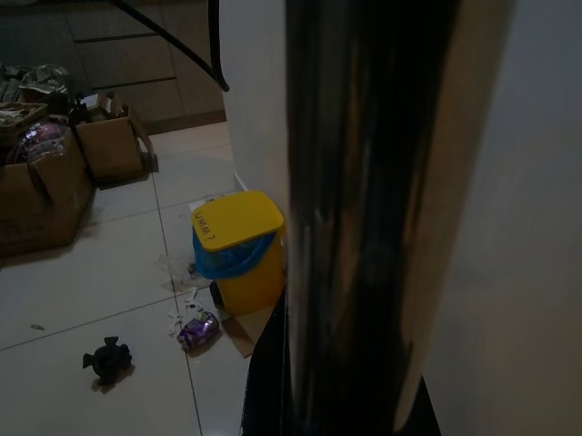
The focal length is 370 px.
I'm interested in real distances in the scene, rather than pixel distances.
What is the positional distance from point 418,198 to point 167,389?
3.166 feet

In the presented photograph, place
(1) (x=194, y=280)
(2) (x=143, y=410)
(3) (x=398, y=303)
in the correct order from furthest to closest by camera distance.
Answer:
(1) (x=194, y=280) → (2) (x=143, y=410) → (3) (x=398, y=303)

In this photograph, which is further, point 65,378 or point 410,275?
point 65,378

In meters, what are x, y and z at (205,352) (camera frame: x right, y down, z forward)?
(-0.220, 0.361, 0.959)

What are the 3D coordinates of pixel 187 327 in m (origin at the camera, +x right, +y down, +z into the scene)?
(-0.274, 0.302, 0.983)

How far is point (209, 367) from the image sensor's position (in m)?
0.93

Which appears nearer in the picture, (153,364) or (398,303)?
(398,303)

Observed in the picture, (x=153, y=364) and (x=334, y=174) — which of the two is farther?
(x=153, y=364)

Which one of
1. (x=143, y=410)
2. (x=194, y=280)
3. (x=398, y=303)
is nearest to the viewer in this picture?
(x=398, y=303)

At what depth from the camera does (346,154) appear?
85mm

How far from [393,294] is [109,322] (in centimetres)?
116.6

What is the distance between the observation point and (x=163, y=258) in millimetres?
1284

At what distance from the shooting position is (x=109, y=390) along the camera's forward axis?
89.3 cm

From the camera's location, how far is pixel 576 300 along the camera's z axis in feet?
1.02

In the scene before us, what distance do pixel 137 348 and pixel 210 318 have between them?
206 millimetres

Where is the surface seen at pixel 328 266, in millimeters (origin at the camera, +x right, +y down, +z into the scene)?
(8, 11, 80)

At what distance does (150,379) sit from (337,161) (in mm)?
992

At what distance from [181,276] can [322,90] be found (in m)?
1.19

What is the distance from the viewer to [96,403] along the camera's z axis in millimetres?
868

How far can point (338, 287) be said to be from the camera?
7.6 centimetres

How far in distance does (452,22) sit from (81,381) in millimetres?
1108

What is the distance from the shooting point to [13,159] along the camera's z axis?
1.29 metres

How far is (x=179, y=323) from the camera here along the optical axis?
1038 millimetres
